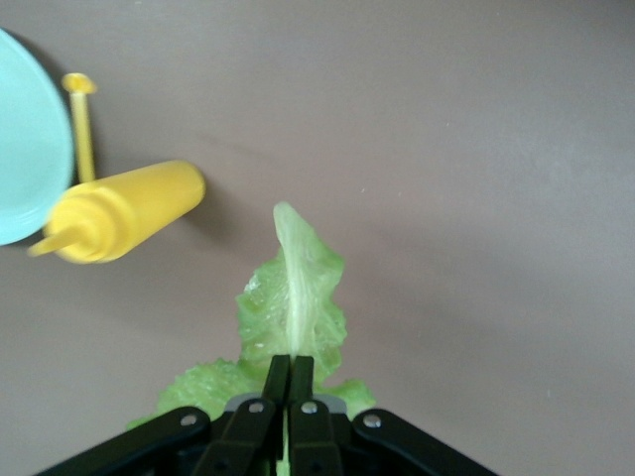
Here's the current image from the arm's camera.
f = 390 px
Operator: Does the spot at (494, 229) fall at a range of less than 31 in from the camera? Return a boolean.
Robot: True
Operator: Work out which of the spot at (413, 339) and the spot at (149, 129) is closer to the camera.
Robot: Pretty sure it's the spot at (149, 129).
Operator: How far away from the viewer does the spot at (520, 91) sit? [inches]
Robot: 12.7 in or so.
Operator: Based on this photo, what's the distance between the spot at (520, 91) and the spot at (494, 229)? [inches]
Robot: approx 4.8 in
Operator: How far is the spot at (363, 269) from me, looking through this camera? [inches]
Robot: 14.6 in, roughly.
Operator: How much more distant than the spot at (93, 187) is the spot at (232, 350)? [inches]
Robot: Depth difference is 7.2 in.
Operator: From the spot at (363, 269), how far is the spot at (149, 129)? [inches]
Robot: Approximately 9.2 in.
